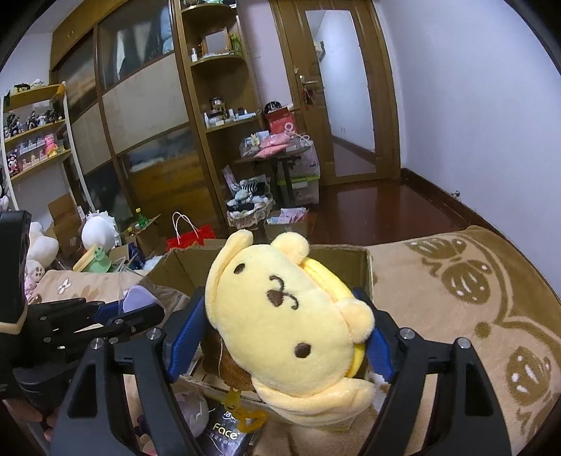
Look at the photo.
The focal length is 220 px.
For this photo, is the yellow dog-faced plush at pixel (291, 315) or the spot at pixel (463, 212) closer to the camera?
(A) the yellow dog-faced plush at pixel (291, 315) (B) the spot at pixel (463, 212)
(A) the yellow dog-faced plush at pixel (291, 315)
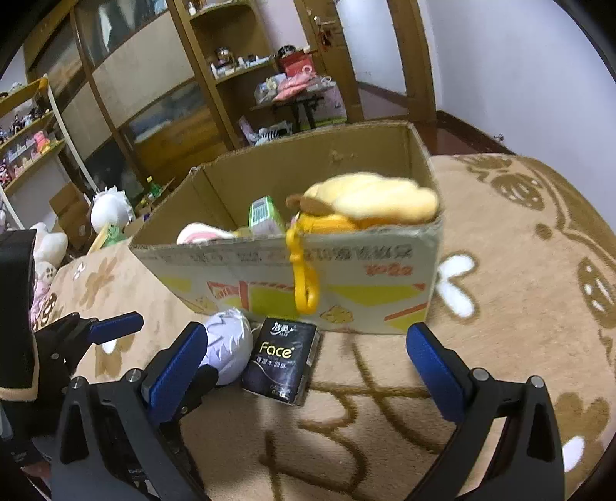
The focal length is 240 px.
For this photo, is the box at pixel (270, 266) or the black tissue pack at pixel (283, 358) closer to the camera?
(A) the black tissue pack (B) the box
(B) the box
